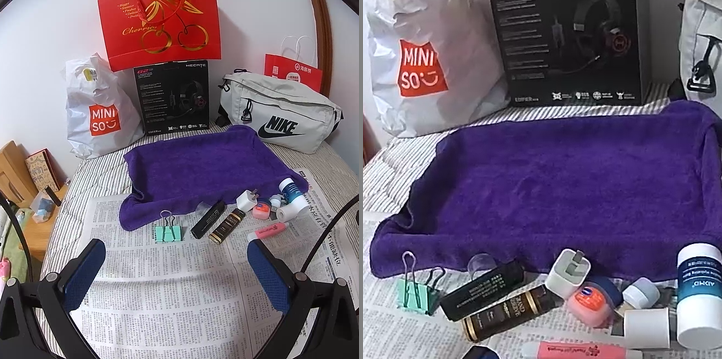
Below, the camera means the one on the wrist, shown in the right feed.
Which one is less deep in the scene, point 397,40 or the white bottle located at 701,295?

The white bottle located at 701,295

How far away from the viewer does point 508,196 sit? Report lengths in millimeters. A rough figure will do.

443 millimetres

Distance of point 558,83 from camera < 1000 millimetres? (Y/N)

Y

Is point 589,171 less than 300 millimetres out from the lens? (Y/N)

N

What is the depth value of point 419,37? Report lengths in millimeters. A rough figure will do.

505 millimetres

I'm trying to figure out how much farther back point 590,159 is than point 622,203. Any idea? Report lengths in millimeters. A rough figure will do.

77 millimetres

